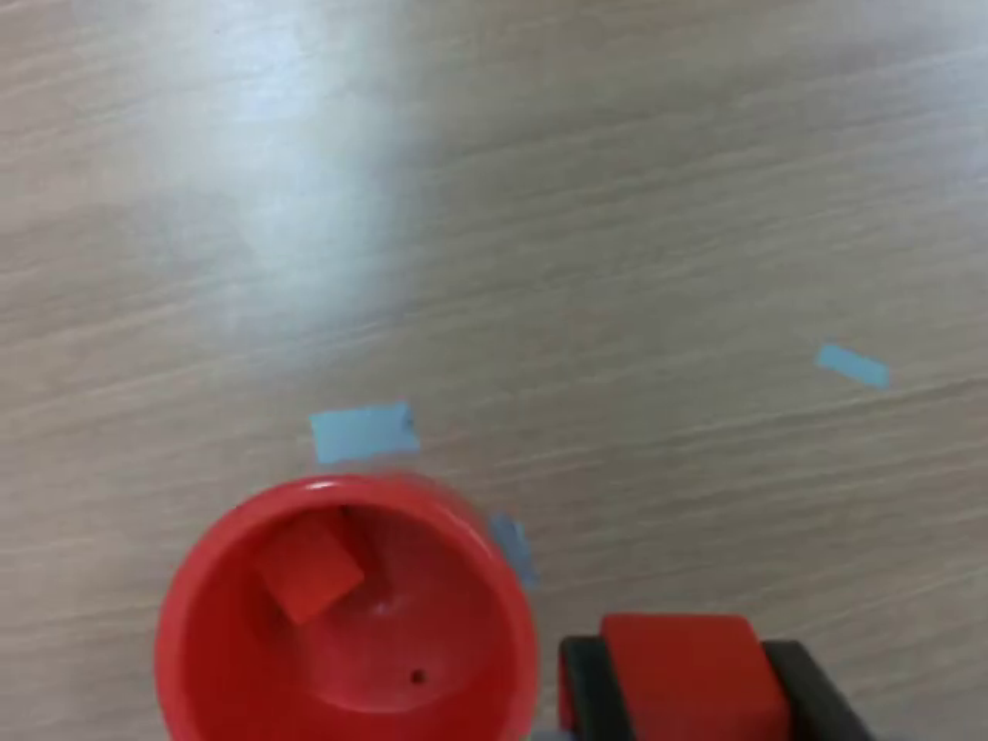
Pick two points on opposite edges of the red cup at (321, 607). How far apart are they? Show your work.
Real size ≈ 9.1 cm
Edge pixels: (162, 607), (527, 607)
Apparent size = 527 − 162 = 365 px
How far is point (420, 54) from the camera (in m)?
0.304
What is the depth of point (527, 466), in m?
0.308
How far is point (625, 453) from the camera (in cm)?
30.8
